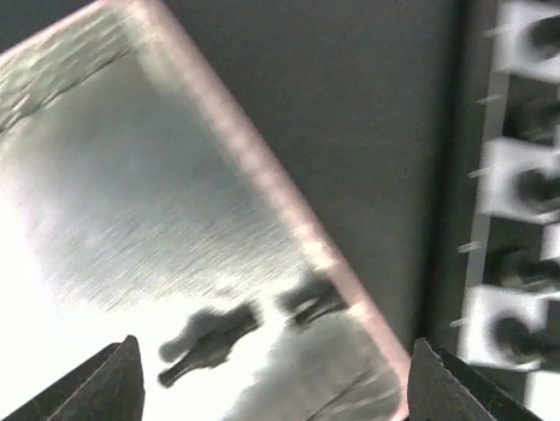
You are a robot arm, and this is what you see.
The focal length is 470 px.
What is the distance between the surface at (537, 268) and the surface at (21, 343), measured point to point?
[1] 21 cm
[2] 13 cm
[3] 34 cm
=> 1
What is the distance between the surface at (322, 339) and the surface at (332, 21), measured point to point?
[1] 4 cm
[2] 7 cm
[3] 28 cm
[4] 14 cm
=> 4
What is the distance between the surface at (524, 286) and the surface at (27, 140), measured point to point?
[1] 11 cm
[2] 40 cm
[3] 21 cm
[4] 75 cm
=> 3
